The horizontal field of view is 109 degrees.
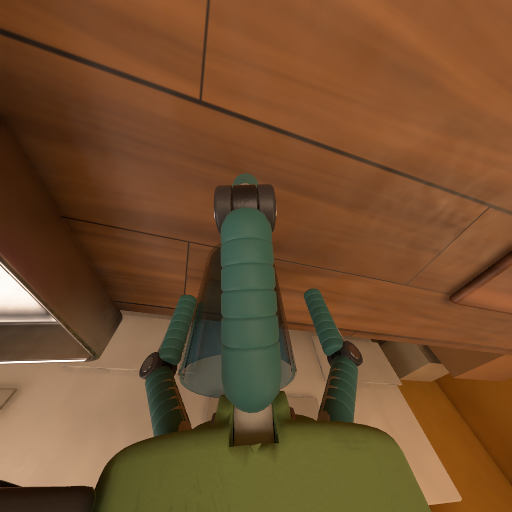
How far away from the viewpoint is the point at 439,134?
0.149m

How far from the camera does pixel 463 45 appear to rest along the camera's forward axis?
11.9cm

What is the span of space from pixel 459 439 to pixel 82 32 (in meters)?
3.360

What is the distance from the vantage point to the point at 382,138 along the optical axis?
0.486ft

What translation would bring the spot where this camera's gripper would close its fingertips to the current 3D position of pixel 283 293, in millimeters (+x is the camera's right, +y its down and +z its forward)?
(43, 43, 123)

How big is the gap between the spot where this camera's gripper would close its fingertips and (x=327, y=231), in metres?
0.111

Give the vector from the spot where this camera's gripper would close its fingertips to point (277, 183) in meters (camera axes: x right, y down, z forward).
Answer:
(0.024, -0.075, 0.033)

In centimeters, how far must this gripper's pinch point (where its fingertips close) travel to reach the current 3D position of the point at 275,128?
10.9

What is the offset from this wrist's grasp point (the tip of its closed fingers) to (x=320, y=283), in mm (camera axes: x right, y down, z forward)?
(92, 28, 115)

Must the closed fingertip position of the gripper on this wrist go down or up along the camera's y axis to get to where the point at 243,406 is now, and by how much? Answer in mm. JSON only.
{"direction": "down", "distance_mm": 21}

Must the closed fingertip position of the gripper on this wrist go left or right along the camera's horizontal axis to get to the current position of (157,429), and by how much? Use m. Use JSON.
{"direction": "left", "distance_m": 0.036}

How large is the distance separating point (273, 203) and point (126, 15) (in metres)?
0.158

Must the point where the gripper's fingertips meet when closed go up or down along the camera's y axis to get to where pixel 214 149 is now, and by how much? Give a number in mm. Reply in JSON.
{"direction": "up", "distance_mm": 95}

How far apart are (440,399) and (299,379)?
2.027 metres

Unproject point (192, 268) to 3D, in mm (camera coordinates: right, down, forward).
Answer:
(-76, 15, 219)

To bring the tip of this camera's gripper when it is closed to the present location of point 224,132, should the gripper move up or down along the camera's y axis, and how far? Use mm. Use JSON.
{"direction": "up", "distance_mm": 104}

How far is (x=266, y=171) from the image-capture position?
159mm

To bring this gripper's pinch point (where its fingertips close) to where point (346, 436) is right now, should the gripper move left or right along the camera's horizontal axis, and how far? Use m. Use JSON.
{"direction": "right", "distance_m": 0.022}

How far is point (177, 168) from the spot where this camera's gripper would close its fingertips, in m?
0.105

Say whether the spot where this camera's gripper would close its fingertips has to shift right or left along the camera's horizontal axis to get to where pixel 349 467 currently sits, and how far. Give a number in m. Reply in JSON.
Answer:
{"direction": "right", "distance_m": 0.021}
